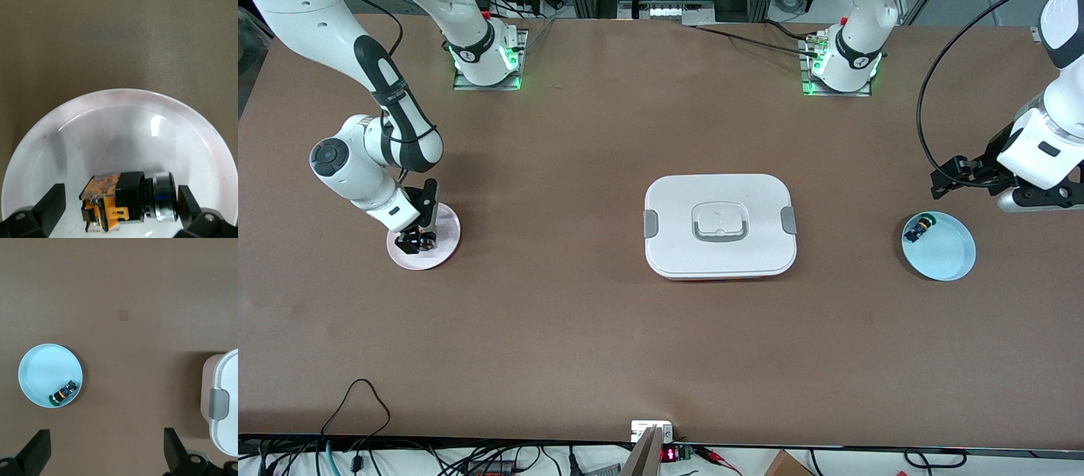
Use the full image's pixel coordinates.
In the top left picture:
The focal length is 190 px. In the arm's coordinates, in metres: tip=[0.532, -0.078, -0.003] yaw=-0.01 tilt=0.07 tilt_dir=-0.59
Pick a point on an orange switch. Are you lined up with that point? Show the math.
Orange switch: at (124, 200)
Going straight down, the gripper lands at: (123, 189)
Offset right in the image ≈ 0.001 m
Offset up in the image ≈ 0.010 m (measured parallel to the ground, though from here the point appears below the landing spot)
Image right, in the arm's axes = (cos(yaw), sin(yaw)) = (cos(-0.01), sin(-0.01)) = (1.000, -0.010)
Image up, in the arm's axes = (-sin(yaw), cos(yaw)) = (0.010, 1.000)
Move = offset right × image right + offset up × image up = 0.001 × (1.000, -0.010) + 0.010 × (0.010, 1.000) = (0.001, 0.010) m
New position = tip + move = (0.532, -0.078) + (0.001, 0.010) = (0.533, -0.068) m
Distance to move = √(0.001² + 0.010²) = 0.010 m
Lined up (within 0.02 m)? 0.010 < 0.02, so yes
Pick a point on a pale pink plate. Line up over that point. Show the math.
Pale pink plate: at (124, 99)
Going straight down, the gripper lands at: (123, 189)
Offset right in the image ≈ 0.002 m
Offset up in the image ≈ 0.077 m
Image right, in the arm's axes = (cos(yaw), sin(yaw)) = (cos(-0.01), sin(-0.01)) = (1.000, -0.010)
Image up, in the arm's axes = (-sin(yaw), cos(yaw)) = (0.010, 1.000)
Move = offset right × image right + offset up × image up = 0.002 × (1.000, -0.010) + 0.077 × (0.010, 1.000) = (0.003, 0.077) m
New position = tip + move = (0.532, -0.078) + (0.003, 0.077) = (0.535, -0.001) m
Distance to move = √(0.003² + 0.077²) = 0.077 m
Lined up to begin with (within 0.02 m)? 0.077 ≥ 0.02, so no
